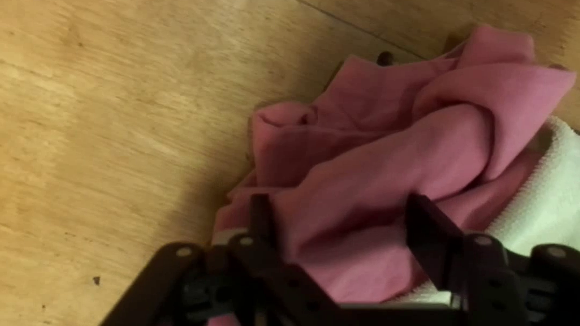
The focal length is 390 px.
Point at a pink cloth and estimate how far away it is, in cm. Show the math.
Location: (420, 127)
Opposite edges: (315, 101), (502, 208)
Apparent span = √((502 - 315)² + (208 - 101)²) = 215 px
Physical span ≈ 9.3 cm
Depth = focal length · physical span / apparent span = 390 · 9.3 / 215 = 16.9 cm
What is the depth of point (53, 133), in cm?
18.3
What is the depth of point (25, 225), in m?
0.187
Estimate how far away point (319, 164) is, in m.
0.167
